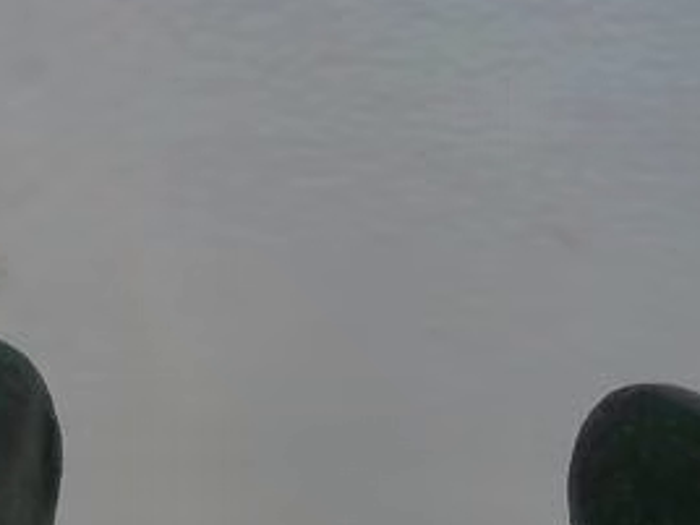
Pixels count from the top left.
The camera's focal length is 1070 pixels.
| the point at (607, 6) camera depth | 30.7 centimeters |
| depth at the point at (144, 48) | 30.5 centimeters |
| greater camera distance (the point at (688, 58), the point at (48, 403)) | the point at (688, 58) |
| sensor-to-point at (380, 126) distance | 32.0 centimeters |
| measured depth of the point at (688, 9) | 30.8 centimeters |
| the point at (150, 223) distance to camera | 33.0 centimeters |
